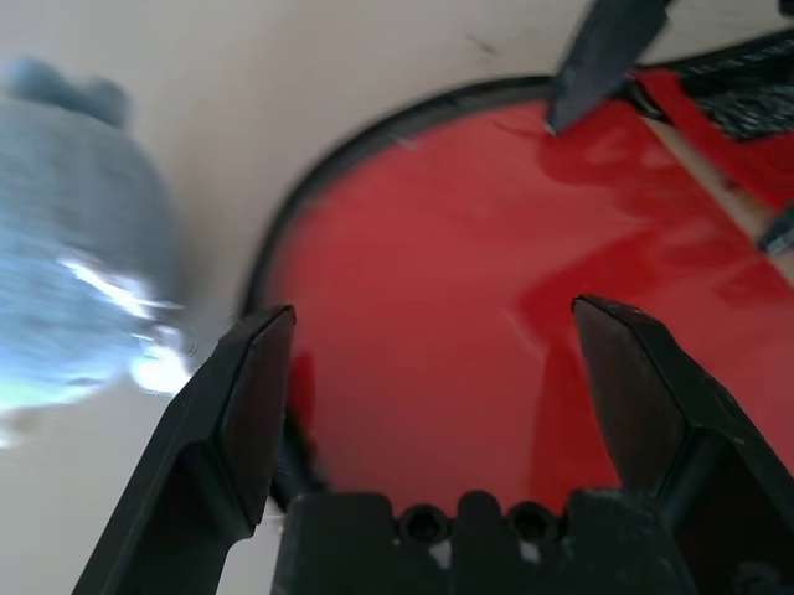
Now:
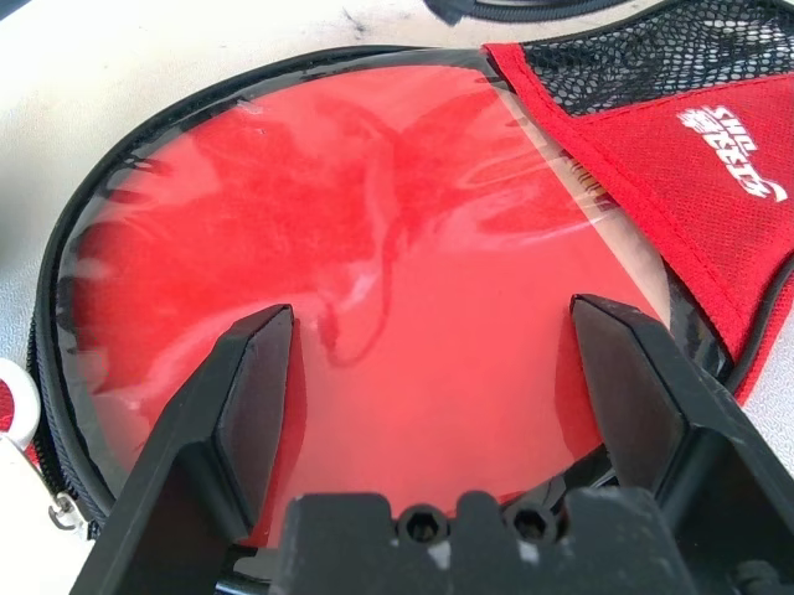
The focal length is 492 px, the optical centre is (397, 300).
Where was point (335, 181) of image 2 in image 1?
[493, 220]
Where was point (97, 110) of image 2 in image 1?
[254, 151]
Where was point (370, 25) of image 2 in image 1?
[497, 45]
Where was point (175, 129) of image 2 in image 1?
[335, 172]
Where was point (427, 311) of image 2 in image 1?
hidden
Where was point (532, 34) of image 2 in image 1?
[668, 46]
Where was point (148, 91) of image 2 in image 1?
[295, 129]
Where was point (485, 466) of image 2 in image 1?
hidden
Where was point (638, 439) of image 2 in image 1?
on the gripper
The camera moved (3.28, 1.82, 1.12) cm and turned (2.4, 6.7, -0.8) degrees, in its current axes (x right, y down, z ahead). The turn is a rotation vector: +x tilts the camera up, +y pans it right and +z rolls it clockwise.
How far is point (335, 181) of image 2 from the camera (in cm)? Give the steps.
In image 1: (493, 220)
Lens distortion: small
Without the rotation = (493, 220) rotated by (-2.4, -6.7, 0.8) degrees = (435, 243)
Shift in x = 435 - 335 = 100 px
Pixels from centre = 435 - 397 = 38 px
Depth = (focal length · move right - pixels from centre · move ahead) / shift = (492 · 3.28 - 38 · 1.12) / 100 = (1613.76 - 42.56) / 100 = 1571.2 / 100 = 15.7 cm
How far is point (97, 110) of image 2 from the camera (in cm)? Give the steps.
In image 1: (254, 151)
Lens distortion: small
Without the rotation = (254, 151) rotated by (-2.4, -6.7, 0.8) degrees = (193, 165)
Shift in x = 193 - 97 = 96 px
Pixels from centre = 193 - 397 = -204 px
Depth = (focal length · move right - pixels from centre · move ahead) / shift = (492 · 3.28 - (-204) · 1.12) / 96 = (1613.76 - (-228.48)) / 96 = 1842.24 / 96 = 19.2 cm
